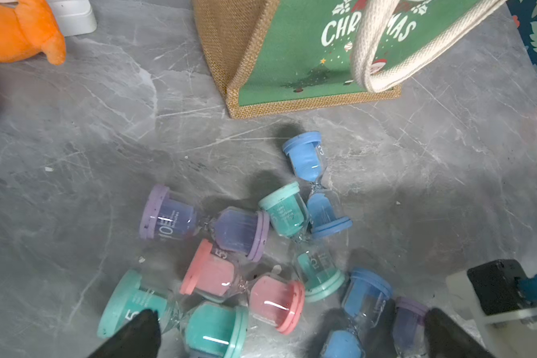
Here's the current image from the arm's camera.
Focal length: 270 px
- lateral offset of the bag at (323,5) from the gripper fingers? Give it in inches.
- About 0.8 in right.
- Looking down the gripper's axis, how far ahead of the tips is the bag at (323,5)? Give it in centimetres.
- That'd be 16.5 cm.
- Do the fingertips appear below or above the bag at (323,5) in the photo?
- The fingertips appear below the bag at (323,5) in the photo.
